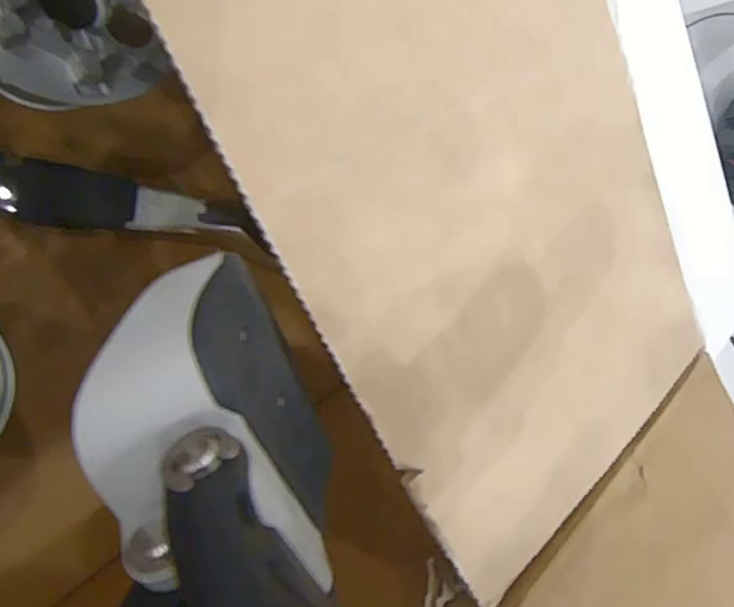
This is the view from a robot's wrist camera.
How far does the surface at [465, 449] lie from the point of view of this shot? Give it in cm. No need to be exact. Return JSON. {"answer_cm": 14}
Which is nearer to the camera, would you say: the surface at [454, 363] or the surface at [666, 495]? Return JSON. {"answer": "surface at [454, 363]"}
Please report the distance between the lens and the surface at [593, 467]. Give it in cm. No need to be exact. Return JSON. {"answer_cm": 17}
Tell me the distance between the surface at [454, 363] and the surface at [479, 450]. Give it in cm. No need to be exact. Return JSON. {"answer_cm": 2}
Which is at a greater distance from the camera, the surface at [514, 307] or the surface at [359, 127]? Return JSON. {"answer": "surface at [514, 307]"}
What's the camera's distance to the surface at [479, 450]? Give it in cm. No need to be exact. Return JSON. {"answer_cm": 15}
